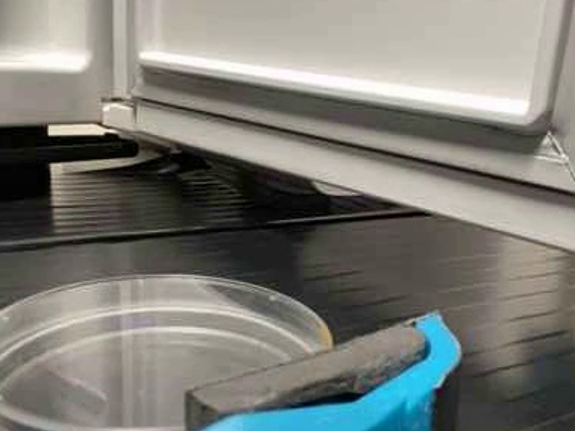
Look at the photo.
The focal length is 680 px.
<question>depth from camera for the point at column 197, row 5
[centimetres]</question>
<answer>37 cm</answer>
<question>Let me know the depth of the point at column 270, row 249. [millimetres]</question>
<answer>334 mm</answer>
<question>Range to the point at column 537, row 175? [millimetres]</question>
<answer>226 mm</answer>
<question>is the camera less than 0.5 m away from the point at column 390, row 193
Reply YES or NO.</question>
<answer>YES</answer>
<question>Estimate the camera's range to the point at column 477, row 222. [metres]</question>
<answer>0.25 m</answer>
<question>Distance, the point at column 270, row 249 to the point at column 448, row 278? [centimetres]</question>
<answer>9 cm</answer>
